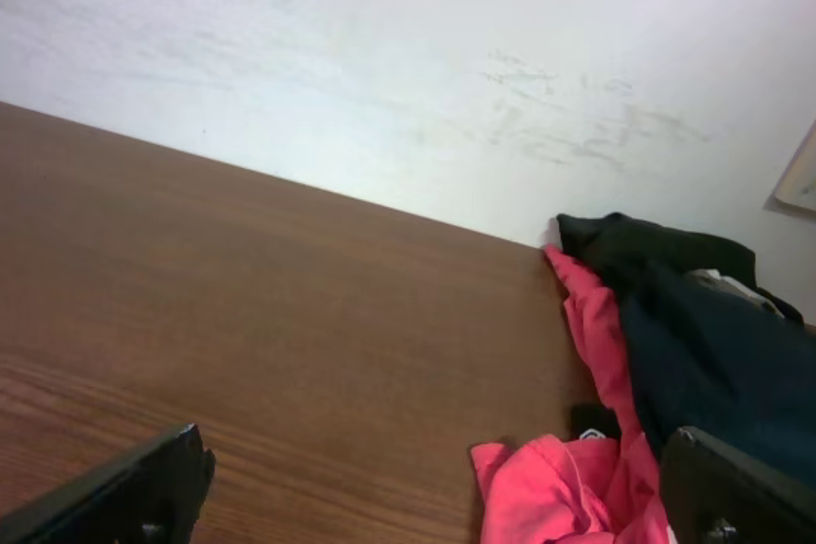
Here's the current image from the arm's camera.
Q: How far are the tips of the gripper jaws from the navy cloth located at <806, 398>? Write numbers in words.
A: Three hundred thirty millimetres
